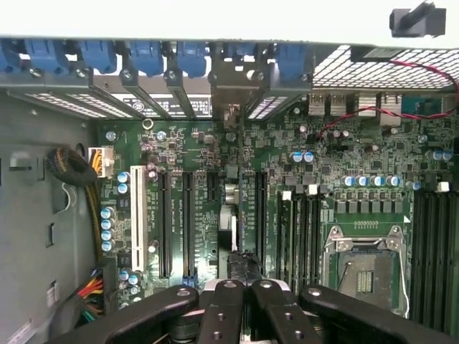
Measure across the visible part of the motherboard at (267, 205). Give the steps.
True span ≈ 30.3 cm
Edges: (102, 200), (447, 212)
Apparent span = √((447 - 102)² + (212 - 200)²) = 345 px
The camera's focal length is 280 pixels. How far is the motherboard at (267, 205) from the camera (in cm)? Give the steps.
Distance from the camera = focal length · true span / apparent span = 280 · 30.3 / 345 = 24.6 cm
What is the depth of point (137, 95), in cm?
15.1
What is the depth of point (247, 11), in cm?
8.8
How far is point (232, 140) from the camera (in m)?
0.239
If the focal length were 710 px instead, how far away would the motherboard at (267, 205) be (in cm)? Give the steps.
Distance from the camera = focal length · true span / apparent span = 710 · 30.3 / 345 = 62.4 cm
